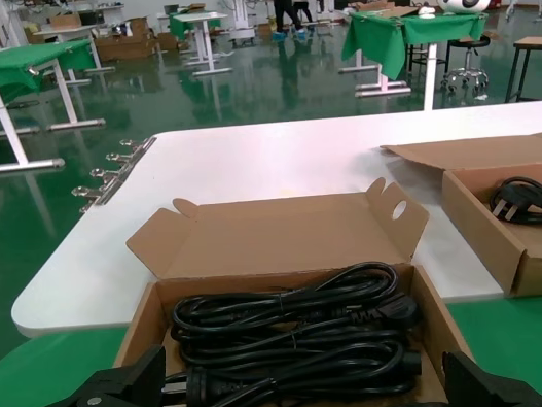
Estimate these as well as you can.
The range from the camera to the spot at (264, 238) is 46 centimetres.
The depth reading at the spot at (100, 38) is 605 centimetres.
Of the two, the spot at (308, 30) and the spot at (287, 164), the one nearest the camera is the spot at (287, 164).
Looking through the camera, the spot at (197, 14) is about 560 centimetres away.
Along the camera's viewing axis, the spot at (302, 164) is 65 centimetres out.
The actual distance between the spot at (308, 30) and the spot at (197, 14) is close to 198 centimetres.
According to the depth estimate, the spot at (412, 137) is 70 centimetres from the camera.
